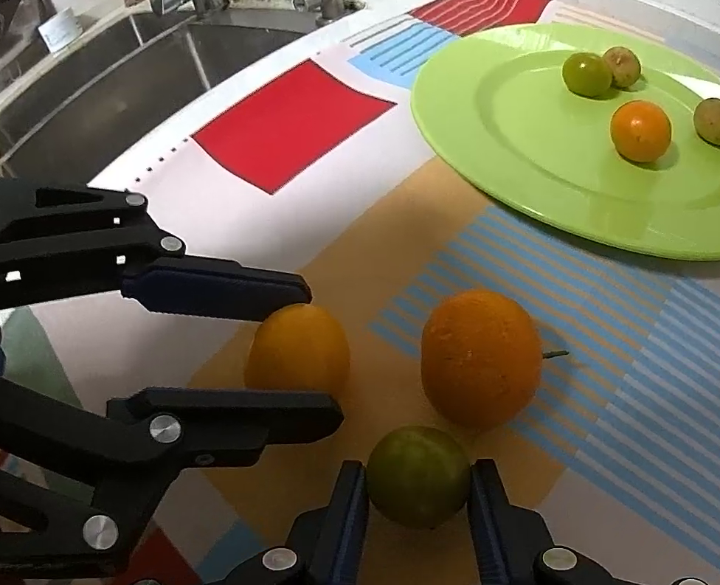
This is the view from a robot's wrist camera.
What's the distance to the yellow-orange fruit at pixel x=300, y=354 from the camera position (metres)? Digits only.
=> 0.127
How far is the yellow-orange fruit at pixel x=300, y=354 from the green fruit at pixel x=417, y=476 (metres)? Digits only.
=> 0.048
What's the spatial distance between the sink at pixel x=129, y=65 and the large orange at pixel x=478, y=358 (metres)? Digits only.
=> 0.615
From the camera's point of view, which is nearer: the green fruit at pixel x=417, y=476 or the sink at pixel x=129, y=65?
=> green fruit
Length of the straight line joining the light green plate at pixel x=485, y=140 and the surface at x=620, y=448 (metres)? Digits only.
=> 0.147
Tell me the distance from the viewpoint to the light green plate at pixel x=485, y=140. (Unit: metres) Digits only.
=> 0.200
